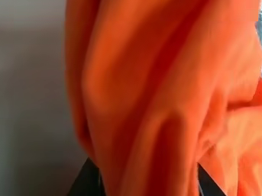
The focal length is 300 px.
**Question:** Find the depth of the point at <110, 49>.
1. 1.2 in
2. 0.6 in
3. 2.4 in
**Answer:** 3.

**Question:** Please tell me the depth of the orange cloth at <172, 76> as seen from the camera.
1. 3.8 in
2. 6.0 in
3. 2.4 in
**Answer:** 3.

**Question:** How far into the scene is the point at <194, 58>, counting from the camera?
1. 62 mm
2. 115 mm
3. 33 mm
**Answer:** 1.

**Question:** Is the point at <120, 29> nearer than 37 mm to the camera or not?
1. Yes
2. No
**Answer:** 2.

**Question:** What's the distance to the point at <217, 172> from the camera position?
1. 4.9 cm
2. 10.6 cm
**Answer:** 2.

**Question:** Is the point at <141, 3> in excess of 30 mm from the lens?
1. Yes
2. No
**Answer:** 1.

